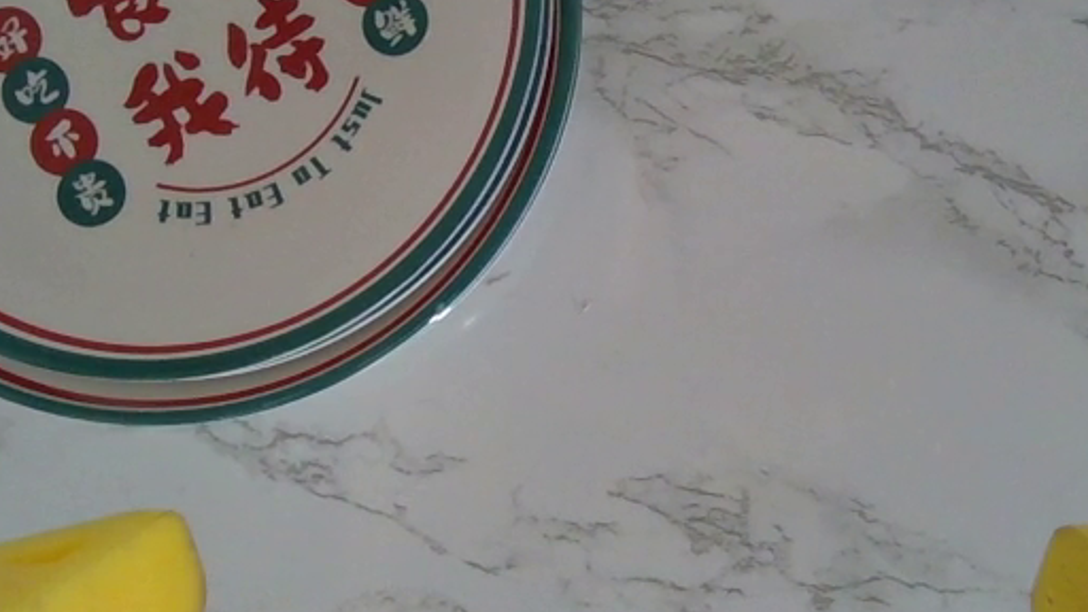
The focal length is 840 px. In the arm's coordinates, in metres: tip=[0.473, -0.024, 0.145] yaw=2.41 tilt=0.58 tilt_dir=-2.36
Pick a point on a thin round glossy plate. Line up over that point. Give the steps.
Thin round glossy plate: pixel (239, 41)
Spot straight below the gripper: (602, 445)
Gap right in the picture ≈ -0.092 m
Gap up in the picture ≈ 0.101 m
Picture right, in the arm's axes = (cos(yaw), sin(yaw)) = (cos(2.41), sin(2.41)) = (-0.744, 0.668)
Picture up, in the arm's axes = (-sin(yaw), cos(yaw)) = (-0.668, -0.744)
Move = gap right · picture right + gap up · picture up = -0.092 · (-0.744, 0.668) + 0.101 · (-0.668, -0.744) = (0.001, -0.137) m
New position = tip + move = (0.473, -0.024) + (0.001, -0.137) = (0.474, -0.161) m
Length of the move = √(0.001² + (-0.137)²) = 0.137 m
Already lined up (within 0.02 m)? 0.137 ≥ 0.02, so no
